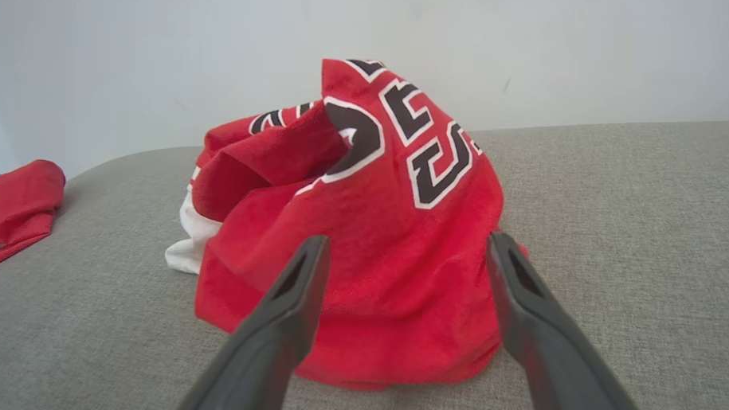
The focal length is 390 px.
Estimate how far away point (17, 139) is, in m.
0.833
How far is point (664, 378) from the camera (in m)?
0.154
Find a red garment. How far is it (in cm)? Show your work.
Pixel: (367, 238)
Edge pixels: (331, 384), (340, 60)
Apparent size = sqrt((340 - 331)^2 + (384 - 60)^2) = 324 px
Real size: about 13.6 cm
Distance = focal length * real size / apparent size = 390 * 13.6 / 324 = 16.4 cm
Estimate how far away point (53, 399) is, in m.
0.203
